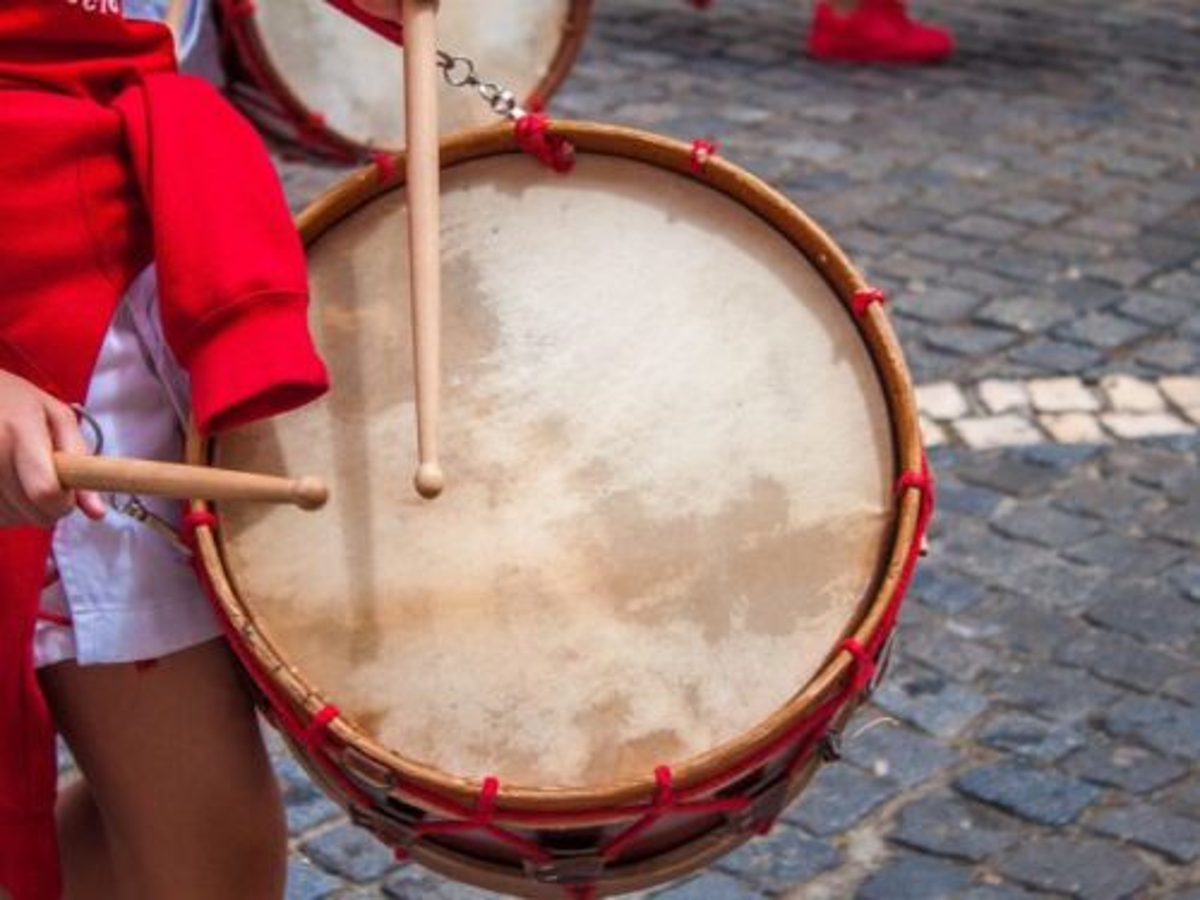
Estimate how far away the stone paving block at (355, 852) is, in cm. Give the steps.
Opposite edges: (301, 848), (396, 866)
Physical span ≈ 13.4 cm
Span in the image = √((396 − 301)² + (866 − 848)²) = 97 px
Focal length ≈ 2230 px
Depth = focal length × physical span ÷ span in the image = 2230 × 13.4 ÷ 97 = 308.1 cm
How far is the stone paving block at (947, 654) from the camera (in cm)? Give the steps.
Opposite edges: (898, 645), (994, 659)
Physical span ≈ 15.6 cm
Span in the image = √((994 − 898)² + (659 − 645)²) = 97 px
Depth = focal length × physical span ÷ span in the image = 2230 × 15.6 ÷ 97 = 358.6 cm
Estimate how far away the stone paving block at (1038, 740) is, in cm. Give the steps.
Opposite edges: (986, 726), (1076, 748)
Physical span ≈ 13.9 cm
Span in the image = √((1076 − 986)² + (748 − 726)²) = 93 px
Depth = focal length × physical span ÷ span in the image = 2230 × 13.9 ÷ 93 = 333.3 cm
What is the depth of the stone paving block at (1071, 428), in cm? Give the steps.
Opposite edges: (1040, 425), (1100, 425)
Physical span ≈ 11.7 cm
Span in the image = 1100 − 1040 = 60 px
Depth = focal length × physical span ÷ span in the image = 2230 × 11.7 ÷ 60 = 434.9 cm
